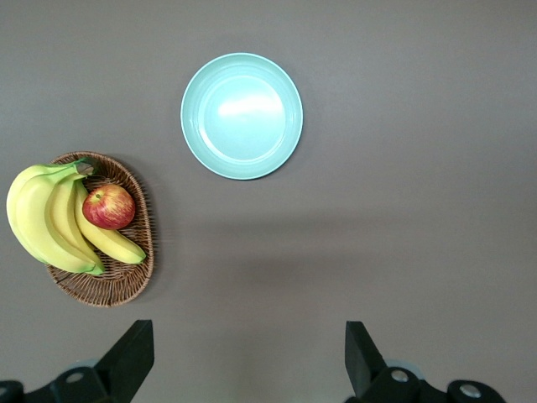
* **the red-yellow apple grip opening (inches):** 3
* **the pale mint plate - width (inches):** 8
* **the brown wicker basket depth estimate (inches):** 24
